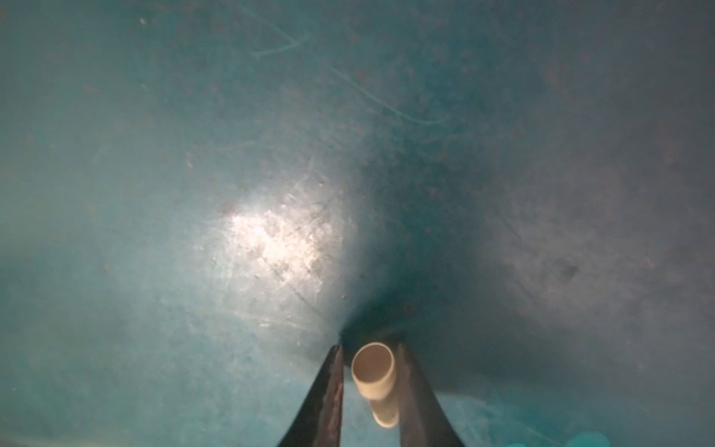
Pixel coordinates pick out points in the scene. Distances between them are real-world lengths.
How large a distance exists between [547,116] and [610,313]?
0.219 feet

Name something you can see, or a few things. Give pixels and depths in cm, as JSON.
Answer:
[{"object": "bench", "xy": [193, 154], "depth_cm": 8.5}]

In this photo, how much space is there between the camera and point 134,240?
0.317ft

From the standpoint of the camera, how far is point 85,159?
0.089 metres

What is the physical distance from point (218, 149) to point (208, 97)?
1.5cm

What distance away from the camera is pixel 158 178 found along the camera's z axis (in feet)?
0.291

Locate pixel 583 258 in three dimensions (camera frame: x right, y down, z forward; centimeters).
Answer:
(7.2, 1.2, 8.1)

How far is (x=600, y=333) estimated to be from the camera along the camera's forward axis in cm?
8.8

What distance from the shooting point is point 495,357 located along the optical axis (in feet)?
0.310

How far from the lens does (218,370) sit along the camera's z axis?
11.1 cm

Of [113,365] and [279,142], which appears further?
[113,365]

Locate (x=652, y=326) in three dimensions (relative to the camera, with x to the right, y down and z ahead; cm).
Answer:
(9.9, 3.4, 8.5)

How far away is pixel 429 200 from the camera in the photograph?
8.1 centimetres

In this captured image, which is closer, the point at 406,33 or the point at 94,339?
the point at 406,33

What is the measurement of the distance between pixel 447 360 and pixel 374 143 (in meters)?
0.081

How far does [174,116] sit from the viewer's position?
0.082 m

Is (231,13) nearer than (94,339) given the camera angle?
Yes
